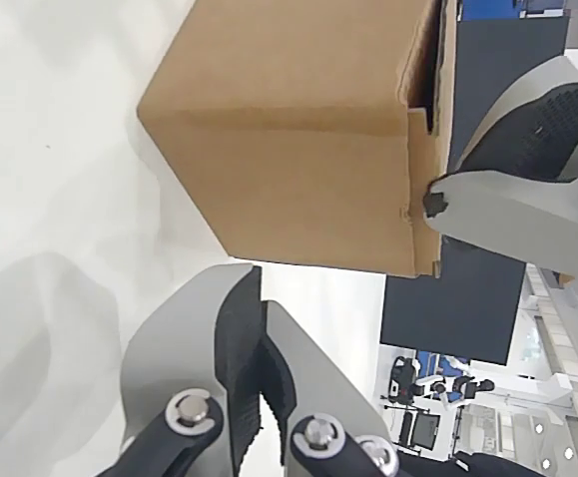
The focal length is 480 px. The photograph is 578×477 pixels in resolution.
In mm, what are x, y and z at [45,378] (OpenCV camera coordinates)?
(-66, 37, 121)

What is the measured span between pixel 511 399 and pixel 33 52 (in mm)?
7197

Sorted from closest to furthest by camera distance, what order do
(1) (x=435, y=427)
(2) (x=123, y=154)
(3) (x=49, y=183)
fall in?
(3) (x=49, y=183) < (2) (x=123, y=154) < (1) (x=435, y=427)

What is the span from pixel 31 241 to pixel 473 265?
1113 millimetres

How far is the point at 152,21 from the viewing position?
15.8cm

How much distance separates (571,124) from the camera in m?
0.152

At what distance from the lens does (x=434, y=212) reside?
0.482ft

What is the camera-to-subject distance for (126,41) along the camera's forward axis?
14.8 centimetres

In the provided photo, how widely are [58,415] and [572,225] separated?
14.9cm

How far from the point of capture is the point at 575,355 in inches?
243.28

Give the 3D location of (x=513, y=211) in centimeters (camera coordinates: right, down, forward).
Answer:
(6.1, -0.7, 13.6)

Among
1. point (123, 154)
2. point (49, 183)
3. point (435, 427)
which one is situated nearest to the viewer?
point (49, 183)

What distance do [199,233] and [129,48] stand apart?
0.234ft

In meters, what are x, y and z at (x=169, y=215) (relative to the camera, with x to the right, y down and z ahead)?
(-0.043, -0.008, 0.172)

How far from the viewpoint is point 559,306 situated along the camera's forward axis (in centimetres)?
679.3

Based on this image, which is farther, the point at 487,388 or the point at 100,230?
the point at 487,388

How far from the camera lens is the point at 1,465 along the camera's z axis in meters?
0.107

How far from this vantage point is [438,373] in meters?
6.863

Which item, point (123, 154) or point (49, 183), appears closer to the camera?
point (49, 183)

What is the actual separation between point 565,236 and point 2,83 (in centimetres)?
14.5

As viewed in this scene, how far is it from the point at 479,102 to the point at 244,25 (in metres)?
0.990

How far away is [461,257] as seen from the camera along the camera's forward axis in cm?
112.4

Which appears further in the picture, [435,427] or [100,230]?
[435,427]
